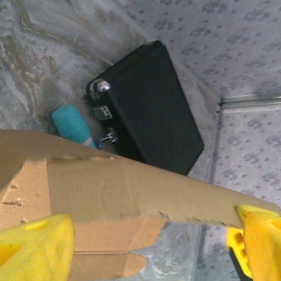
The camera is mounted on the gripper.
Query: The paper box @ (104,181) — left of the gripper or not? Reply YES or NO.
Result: YES
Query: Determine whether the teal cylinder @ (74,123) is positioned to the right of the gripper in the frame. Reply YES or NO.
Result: NO
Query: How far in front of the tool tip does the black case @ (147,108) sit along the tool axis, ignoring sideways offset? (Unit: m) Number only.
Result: 0.411
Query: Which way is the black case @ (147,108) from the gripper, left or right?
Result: left
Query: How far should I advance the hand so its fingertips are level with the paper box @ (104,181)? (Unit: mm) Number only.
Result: 63
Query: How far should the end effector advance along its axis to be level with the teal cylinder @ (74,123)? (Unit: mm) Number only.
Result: 309
